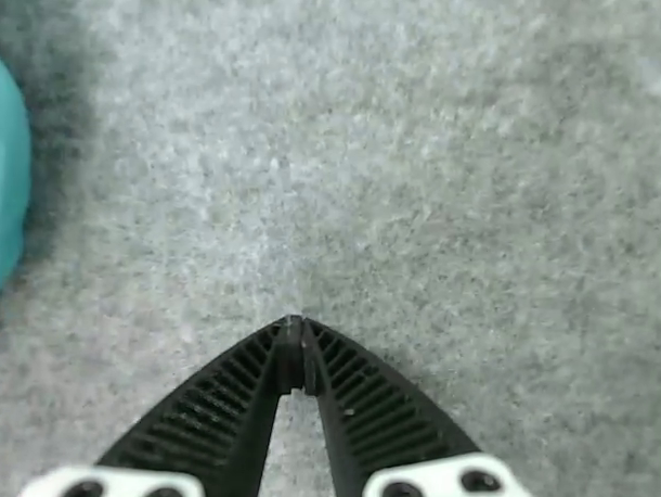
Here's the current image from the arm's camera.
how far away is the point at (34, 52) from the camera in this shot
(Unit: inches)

Roughly 5.0 inches from the viewpoint.

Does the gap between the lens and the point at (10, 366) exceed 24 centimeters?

no

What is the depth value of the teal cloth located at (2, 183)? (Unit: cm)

10.8 centimeters from the camera.

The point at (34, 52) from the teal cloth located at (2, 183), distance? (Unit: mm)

Just about 41 millimeters.

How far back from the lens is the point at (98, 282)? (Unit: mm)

Estimated at 128 millimeters.

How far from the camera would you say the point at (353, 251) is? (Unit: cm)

It's 12.6 centimeters away.

